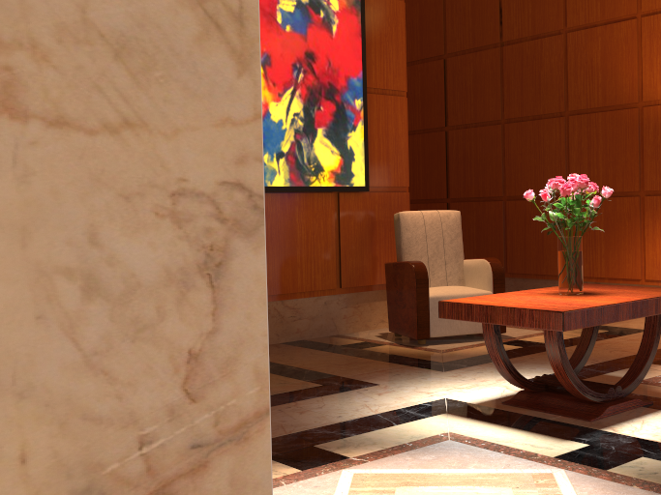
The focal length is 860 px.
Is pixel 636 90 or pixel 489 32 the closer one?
pixel 636 90

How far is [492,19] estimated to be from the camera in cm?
889

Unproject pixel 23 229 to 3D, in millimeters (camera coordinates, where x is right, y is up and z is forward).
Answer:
(-183, 11, 521)

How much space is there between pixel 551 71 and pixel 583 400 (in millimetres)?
5041

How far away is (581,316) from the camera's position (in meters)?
3.60

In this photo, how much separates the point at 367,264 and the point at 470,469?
3799mm

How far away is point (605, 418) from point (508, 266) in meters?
5.07

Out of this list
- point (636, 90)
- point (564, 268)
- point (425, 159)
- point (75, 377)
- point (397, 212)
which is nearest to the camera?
point (75, 377)

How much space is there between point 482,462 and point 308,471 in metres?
0.66

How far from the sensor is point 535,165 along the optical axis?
8.54 meters

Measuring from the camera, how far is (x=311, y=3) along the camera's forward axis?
644cm

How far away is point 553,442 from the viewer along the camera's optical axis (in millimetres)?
3513

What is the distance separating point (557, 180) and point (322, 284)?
9.20 feet

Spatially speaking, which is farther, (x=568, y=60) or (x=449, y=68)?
(x=449, y=68)

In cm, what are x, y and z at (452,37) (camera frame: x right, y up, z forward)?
(134, 231, 934)

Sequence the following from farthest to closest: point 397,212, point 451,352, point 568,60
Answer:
point 568,60 → point 397,212 → point 451,352

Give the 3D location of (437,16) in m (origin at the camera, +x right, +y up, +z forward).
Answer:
(1.20, 2.58, 9.50)

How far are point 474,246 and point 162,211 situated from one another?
8.81 meters

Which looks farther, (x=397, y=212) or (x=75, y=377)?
(x=397, y=212)

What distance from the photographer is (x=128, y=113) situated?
1.84 ft

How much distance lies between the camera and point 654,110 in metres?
7.48

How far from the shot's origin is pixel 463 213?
9.34m

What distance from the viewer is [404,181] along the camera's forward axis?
7.15m
